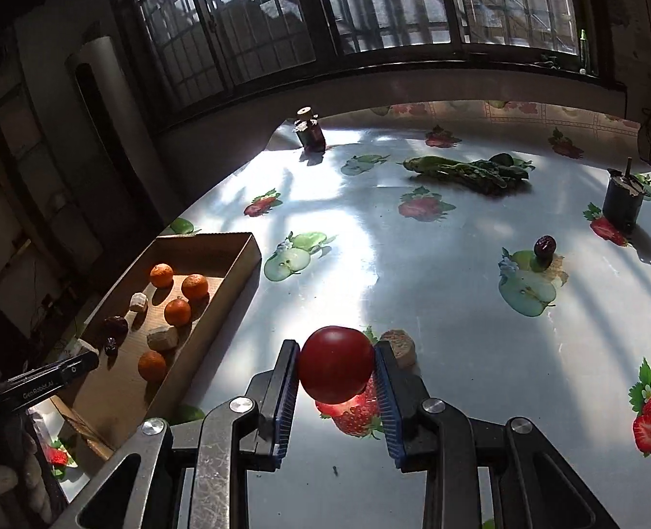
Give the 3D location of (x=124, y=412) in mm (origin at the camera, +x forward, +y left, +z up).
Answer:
(231, 214, -154)

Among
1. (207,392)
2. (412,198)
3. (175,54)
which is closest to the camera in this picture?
(207,392)

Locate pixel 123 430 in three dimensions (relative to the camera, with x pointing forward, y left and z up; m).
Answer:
(0.214, 0.206, -0.166)

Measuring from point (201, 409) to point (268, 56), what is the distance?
1756 mm

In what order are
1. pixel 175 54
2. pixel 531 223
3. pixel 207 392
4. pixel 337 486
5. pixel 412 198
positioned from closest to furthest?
pixel 337 486
pixel 207 392
pixel 531 223
pixel 412 198
pixel 175 54

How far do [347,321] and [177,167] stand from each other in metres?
2.071

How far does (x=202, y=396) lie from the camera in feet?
0.774

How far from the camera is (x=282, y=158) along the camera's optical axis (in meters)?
0.661

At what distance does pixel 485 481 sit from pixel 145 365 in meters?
0.303

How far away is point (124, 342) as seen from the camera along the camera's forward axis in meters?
0.311

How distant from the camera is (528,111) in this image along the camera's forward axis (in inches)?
17.09

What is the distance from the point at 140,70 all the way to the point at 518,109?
221.4 centimetres

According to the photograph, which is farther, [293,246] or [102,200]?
[102,200]

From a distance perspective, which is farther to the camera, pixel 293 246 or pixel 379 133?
pixel 379 133

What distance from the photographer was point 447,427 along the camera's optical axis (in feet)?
0.205

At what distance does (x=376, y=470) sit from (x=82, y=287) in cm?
196.5

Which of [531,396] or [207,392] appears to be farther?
[207,392]

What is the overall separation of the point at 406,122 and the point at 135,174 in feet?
5.592

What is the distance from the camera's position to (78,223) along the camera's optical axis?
4.710 ft

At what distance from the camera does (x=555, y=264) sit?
23.8cm

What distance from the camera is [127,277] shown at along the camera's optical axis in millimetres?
374

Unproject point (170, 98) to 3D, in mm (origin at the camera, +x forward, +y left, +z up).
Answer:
(1735, 1155, 1232)

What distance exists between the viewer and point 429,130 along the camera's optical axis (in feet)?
1.832
